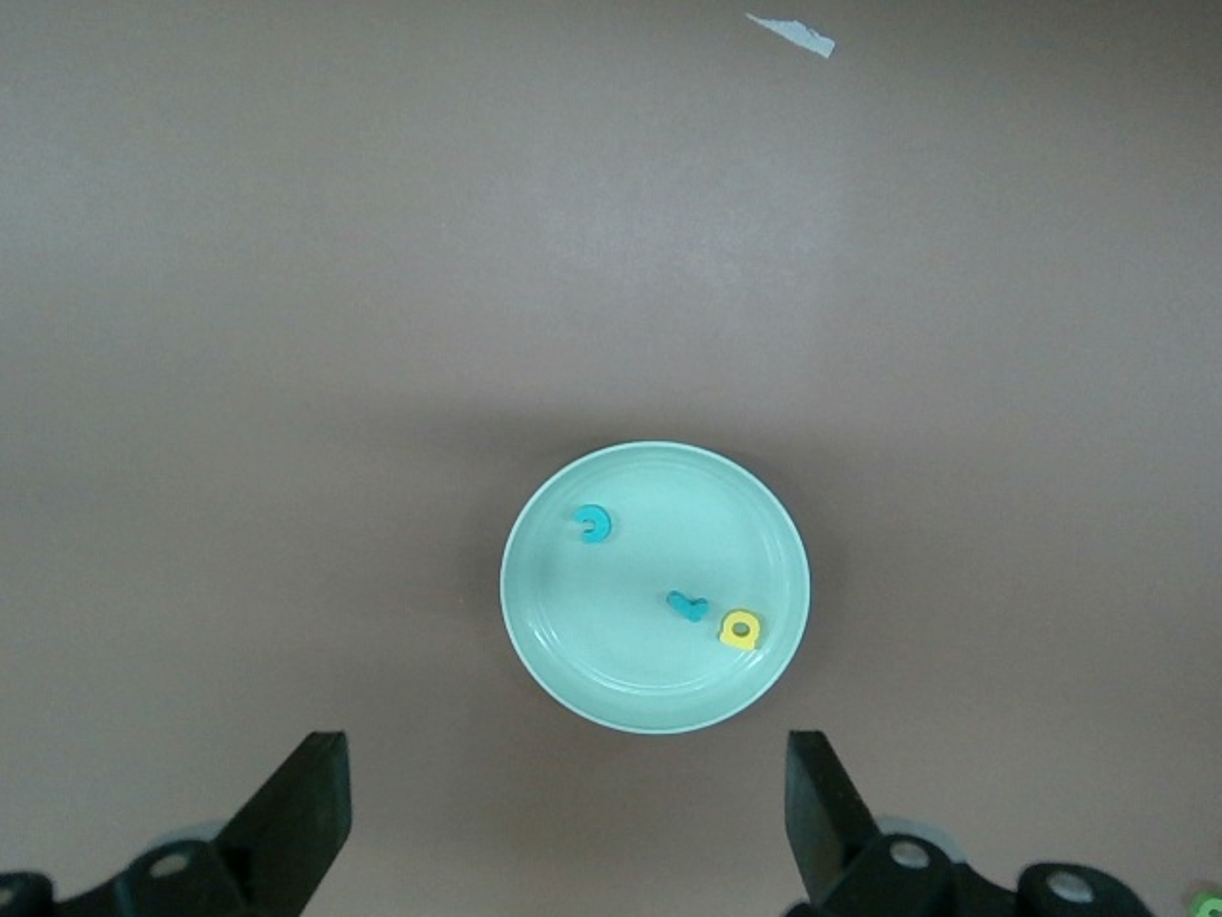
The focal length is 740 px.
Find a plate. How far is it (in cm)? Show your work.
Location: (638, 533)
Edge pixels: (501, 587), (810, 587)
Apparent size = 810 - 501 = 309 px
Real size ≈ 19.8 cm
Distance = focal length * real size / apparent size = 740 * 19.8 / 309 = 47.4 cm
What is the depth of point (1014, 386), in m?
0.464
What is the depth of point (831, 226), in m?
0.451
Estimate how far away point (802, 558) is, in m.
0.462
